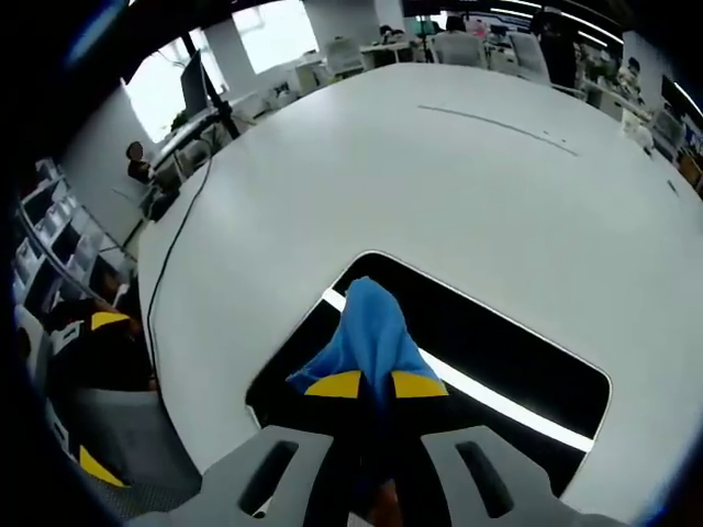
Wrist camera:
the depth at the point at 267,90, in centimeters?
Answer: Estimated at 323.3 centimeters.
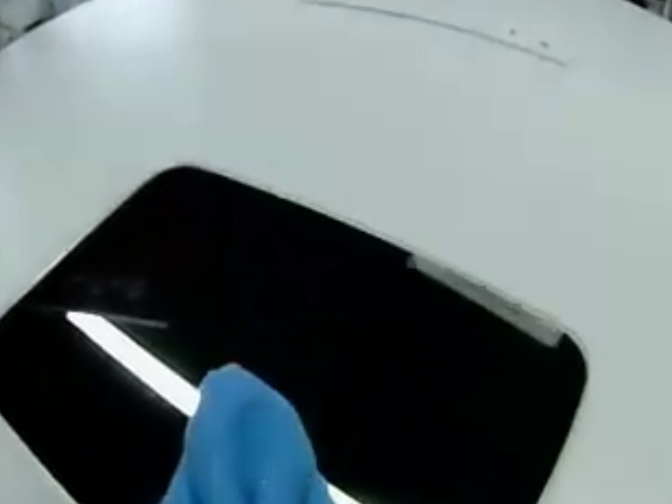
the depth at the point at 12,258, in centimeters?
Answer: Estimated at 20.2 centimeters.
